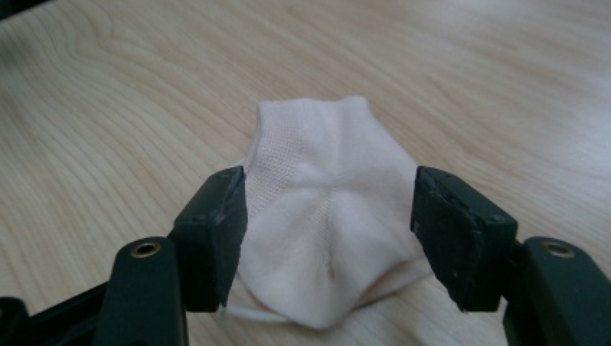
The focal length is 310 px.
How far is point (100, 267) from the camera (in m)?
0.127
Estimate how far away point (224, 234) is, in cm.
7.3
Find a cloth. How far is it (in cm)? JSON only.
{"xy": [332, 250], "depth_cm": 9.7}
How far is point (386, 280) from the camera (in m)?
0.117
